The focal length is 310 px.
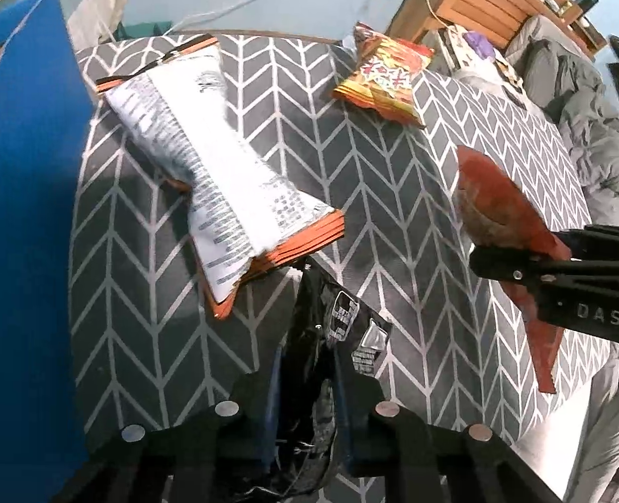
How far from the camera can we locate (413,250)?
0.692ft

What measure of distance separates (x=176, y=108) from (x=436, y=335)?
0.210 m

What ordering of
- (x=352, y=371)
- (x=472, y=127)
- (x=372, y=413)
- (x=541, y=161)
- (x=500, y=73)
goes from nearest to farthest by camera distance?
1. (x=372, y=413)
2. (x=352, y=371)
3. (x=472, y=127)
4. (x=541, y=161)
5. (x=500, y=73)

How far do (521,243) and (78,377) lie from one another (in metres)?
0.252

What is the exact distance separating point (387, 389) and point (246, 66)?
0.263 metres

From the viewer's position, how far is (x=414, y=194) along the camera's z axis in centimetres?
22.6

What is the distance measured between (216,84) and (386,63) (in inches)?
5.73

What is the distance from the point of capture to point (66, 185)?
0.137 metres

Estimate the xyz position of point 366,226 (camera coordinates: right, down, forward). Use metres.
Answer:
(0.038, -0.017, 0.205)

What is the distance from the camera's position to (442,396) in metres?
0.187

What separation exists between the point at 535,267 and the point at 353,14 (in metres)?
1.406

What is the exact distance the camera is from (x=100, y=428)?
0.407ft

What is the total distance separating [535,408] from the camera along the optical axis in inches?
8.29

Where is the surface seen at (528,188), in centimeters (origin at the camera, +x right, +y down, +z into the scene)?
(25.4, -7.7, 28.8)

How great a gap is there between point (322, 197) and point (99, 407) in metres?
0.191

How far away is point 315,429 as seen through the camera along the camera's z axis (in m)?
0.100

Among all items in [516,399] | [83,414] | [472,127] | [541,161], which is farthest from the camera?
[541,161]

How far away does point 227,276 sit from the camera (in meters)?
0.138

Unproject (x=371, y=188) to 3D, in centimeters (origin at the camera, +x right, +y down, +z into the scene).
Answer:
(4.5, -4.5, 21.5)

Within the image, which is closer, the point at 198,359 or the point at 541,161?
the point at 198,359

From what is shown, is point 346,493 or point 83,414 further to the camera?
point 346,493

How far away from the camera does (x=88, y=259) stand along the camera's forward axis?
14.9 centimetres

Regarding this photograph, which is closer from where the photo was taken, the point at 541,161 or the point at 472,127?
the point at 472,127
